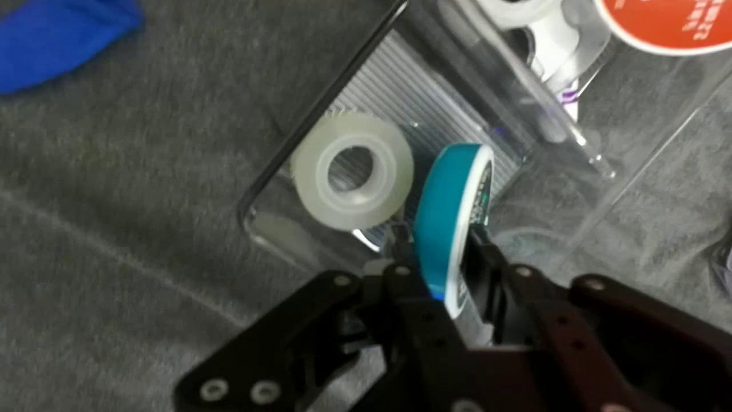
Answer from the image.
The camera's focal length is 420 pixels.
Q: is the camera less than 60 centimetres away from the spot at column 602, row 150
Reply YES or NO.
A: YES
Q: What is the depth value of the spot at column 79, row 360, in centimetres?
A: ~20.0 centimetres
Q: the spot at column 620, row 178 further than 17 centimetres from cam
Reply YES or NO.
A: YES
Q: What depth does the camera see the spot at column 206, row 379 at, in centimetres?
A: ~8.4 centimetres
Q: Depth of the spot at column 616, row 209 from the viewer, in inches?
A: ~10.5 inches
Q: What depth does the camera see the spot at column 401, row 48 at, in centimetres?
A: ~19.7 centimetres
